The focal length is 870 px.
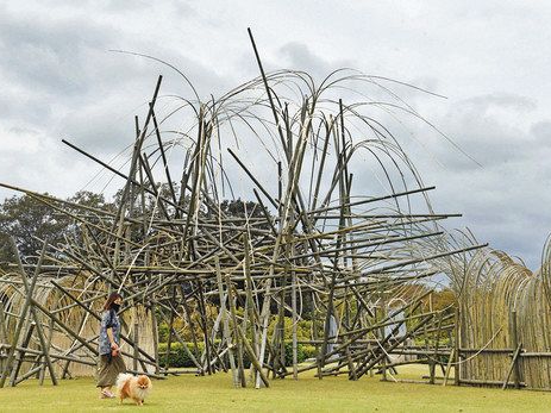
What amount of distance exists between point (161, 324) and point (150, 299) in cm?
1401

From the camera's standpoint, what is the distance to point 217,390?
37.7ft

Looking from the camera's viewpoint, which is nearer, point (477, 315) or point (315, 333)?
point (477, 315)

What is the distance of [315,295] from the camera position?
51.8 ft

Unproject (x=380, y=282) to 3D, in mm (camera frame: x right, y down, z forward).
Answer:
(1675, 1219, 13940)

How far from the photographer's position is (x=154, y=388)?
1216cm

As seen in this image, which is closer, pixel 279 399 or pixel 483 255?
pixel 279 399

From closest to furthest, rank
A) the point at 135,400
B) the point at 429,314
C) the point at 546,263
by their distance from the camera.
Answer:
the point at 135,400, the point at 546,263, the point at 429,314

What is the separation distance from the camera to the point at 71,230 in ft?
151

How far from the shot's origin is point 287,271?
1303cm

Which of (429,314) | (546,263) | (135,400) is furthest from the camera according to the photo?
(429,314)

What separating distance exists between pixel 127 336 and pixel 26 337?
6.25ft

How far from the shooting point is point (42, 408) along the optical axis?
29.6ft

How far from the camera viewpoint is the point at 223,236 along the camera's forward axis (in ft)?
53.0

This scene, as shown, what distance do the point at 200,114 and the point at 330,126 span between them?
2068mm

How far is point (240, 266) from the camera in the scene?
12910 millimetres

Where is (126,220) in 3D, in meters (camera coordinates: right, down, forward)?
(-2.39, 0.23, 14.21)

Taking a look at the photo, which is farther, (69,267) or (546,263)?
(69,267)

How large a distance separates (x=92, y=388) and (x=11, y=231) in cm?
3779

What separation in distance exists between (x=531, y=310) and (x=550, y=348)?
23.1 inches

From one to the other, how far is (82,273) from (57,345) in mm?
1491

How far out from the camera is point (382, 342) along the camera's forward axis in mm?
14443

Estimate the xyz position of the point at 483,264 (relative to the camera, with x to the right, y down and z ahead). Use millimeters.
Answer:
(3208, 899, 13356)
